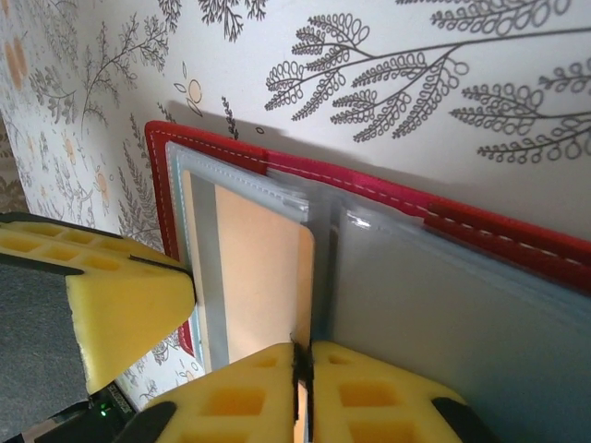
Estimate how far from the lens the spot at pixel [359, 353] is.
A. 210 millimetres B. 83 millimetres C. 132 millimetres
B.
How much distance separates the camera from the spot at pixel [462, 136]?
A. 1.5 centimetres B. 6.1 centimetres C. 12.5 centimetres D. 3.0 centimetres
B.
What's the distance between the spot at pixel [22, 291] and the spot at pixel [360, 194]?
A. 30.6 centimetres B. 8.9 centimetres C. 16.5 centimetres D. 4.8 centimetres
B.
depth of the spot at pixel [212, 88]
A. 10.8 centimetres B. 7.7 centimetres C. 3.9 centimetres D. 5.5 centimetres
A.
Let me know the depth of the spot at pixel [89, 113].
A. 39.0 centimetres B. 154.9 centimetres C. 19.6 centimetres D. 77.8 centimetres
C.
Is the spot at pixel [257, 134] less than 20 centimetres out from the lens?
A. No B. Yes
B.
